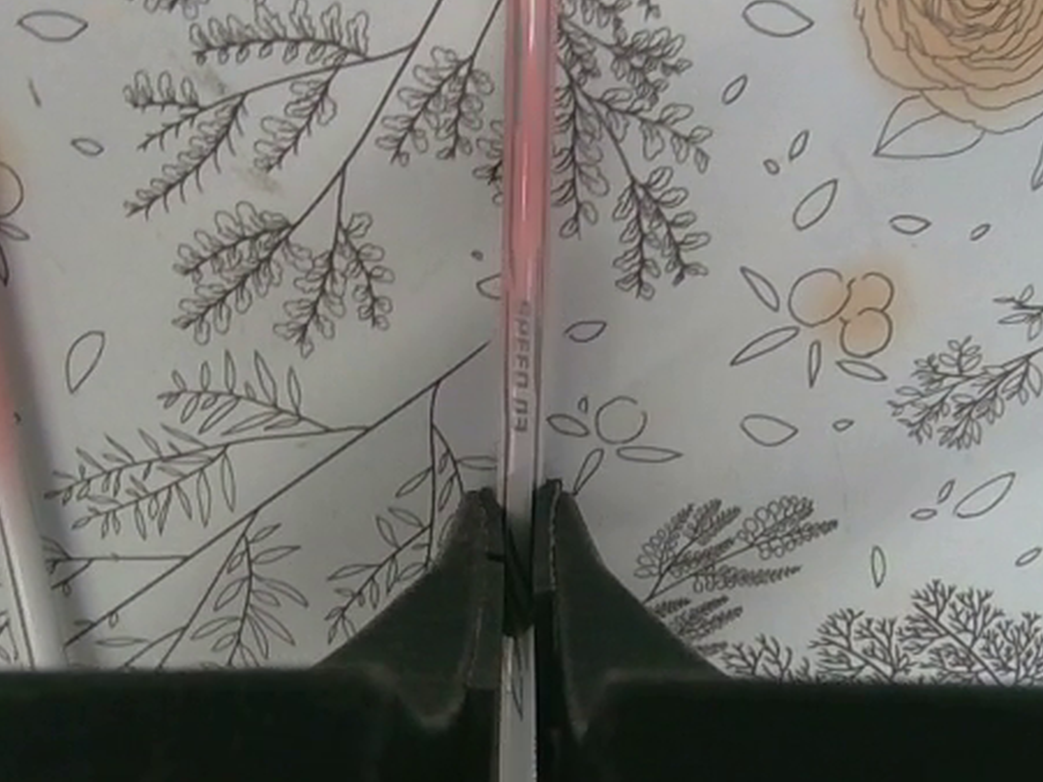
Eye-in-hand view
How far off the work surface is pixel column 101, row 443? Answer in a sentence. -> Its height is 0 cm.
